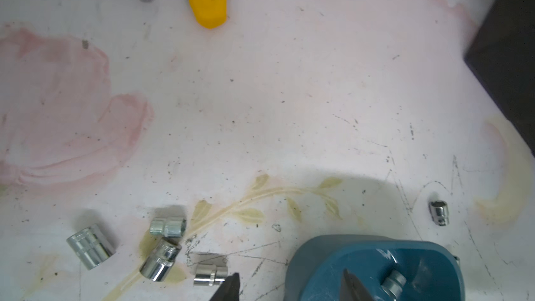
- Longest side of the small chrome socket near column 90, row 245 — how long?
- Roughly 2.5 centimeters.
